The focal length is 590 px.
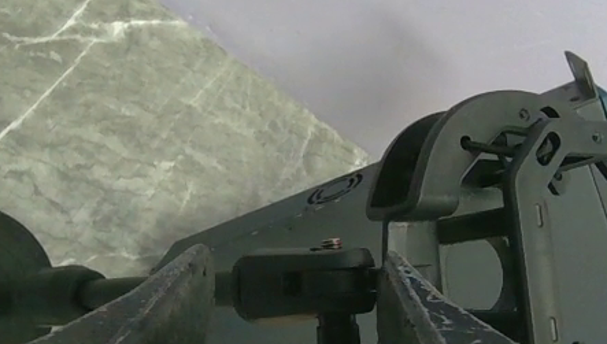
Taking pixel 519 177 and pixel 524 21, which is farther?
pixel 524 21

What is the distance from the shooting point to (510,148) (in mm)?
161

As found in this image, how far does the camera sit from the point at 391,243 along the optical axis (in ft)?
0.529

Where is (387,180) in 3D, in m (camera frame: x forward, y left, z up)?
(0.167, -0.024, -0.002)

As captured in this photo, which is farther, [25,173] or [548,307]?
[25,173]

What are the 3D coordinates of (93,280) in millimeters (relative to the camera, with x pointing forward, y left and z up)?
(226, 80, -41)

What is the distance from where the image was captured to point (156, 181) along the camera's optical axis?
0.437 meters

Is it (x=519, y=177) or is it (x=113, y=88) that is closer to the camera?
(x=519, y=177)

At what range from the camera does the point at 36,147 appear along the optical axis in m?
0.376

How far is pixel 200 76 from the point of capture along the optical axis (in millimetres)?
486

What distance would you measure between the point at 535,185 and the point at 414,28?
1.113 ft

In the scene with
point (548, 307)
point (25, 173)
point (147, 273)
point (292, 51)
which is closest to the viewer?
point (548, 307)

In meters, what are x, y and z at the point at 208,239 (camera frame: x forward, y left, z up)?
(0.387, 0.061, -0.044)

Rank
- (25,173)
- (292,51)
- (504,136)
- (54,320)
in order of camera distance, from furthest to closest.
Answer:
(292,51) → (25,173) → (54,320) → (504,136)

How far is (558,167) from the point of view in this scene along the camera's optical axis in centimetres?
15.7

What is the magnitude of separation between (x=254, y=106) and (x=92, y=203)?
0.590 feet

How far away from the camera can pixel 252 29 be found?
494 mm

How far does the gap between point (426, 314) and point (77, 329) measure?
0.056 meters

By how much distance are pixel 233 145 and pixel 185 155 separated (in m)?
0.051

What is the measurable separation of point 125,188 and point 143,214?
0.89 inches

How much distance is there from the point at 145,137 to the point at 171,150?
24mm

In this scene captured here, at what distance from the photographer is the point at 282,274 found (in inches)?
6.05

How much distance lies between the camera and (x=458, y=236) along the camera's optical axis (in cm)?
16.0
